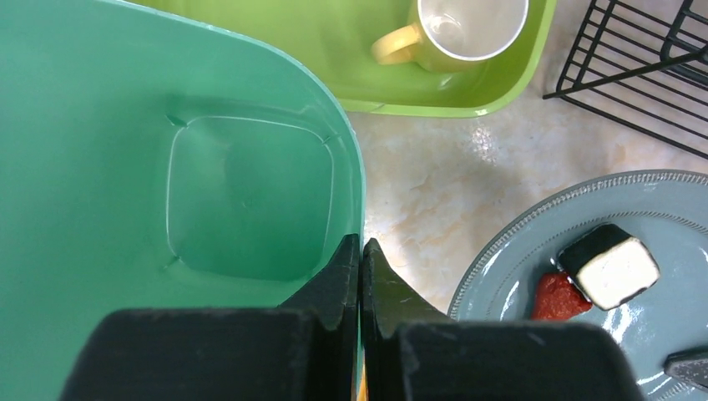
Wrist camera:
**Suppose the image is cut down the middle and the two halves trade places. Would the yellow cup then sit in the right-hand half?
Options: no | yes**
no

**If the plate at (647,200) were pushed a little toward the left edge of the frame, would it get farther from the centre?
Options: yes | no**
no

